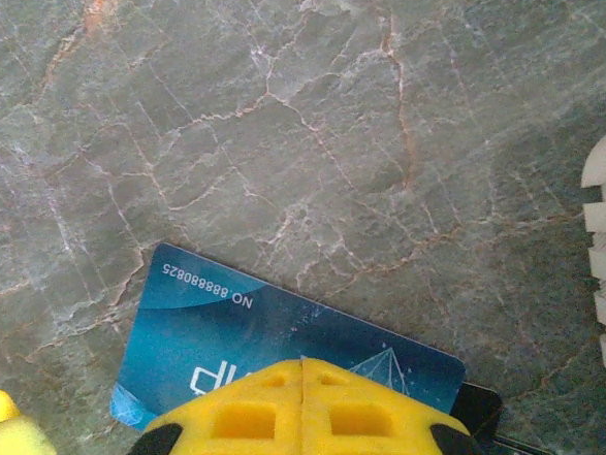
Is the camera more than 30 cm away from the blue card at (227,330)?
no
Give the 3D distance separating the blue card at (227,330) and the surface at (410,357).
It comes to 4.7 cm.
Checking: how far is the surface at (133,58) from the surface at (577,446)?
Around 15.0 cm, point to point.
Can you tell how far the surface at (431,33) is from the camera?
Roughly 9.6 cm.
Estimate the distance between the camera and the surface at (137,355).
About 11.4 cm.
